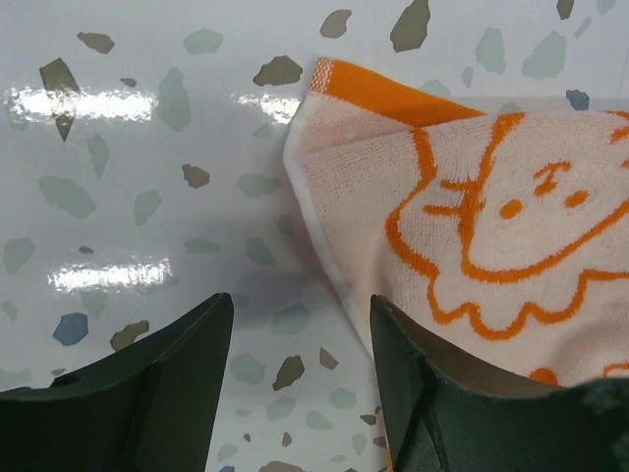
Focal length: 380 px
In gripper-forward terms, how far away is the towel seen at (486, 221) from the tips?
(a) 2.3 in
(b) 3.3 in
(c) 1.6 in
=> (c) 1.6 in
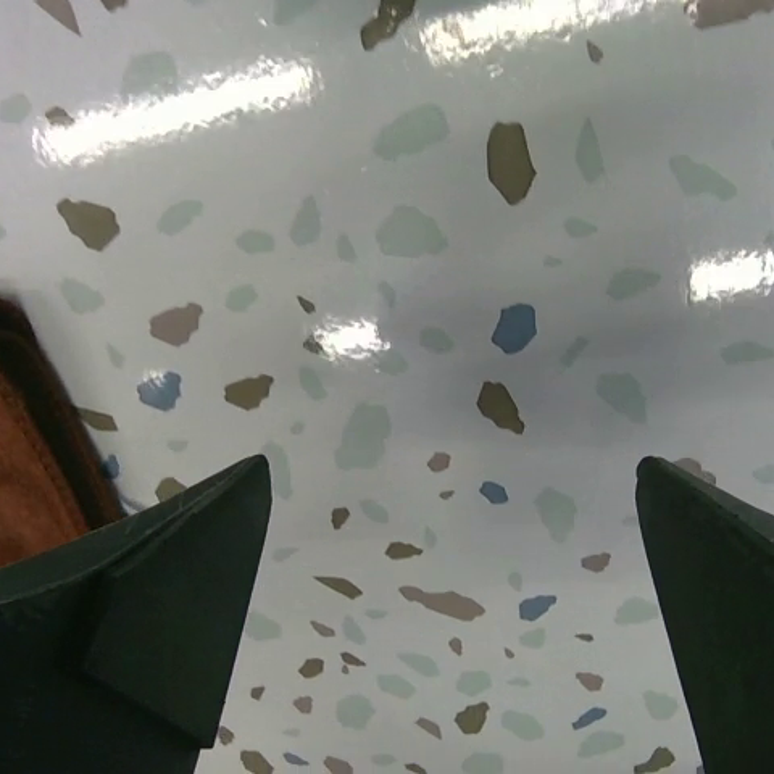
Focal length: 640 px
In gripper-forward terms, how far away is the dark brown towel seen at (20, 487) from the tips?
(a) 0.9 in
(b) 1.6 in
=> (b) 1.6 in
